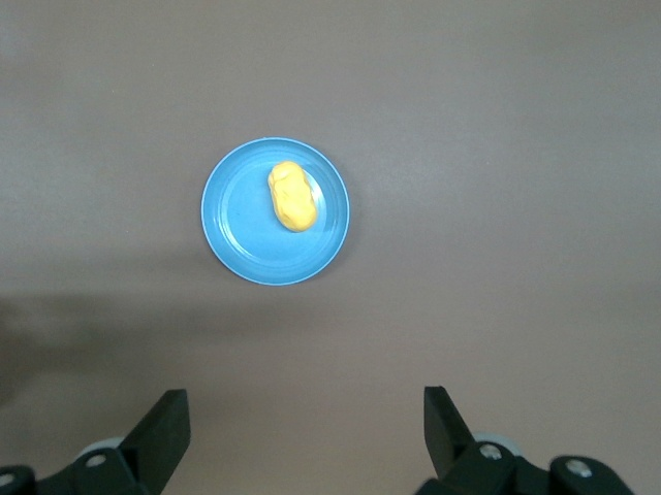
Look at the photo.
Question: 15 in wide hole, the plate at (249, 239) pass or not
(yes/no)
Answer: yes

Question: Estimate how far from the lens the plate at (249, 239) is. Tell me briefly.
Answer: About 21.7 in from the camera.

